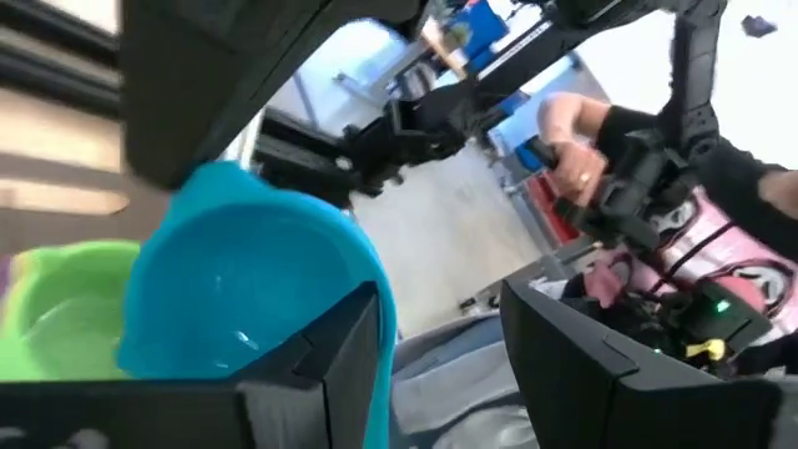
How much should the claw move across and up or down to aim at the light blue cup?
0.052m to the left and 0.009m up
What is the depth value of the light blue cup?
~0.114m
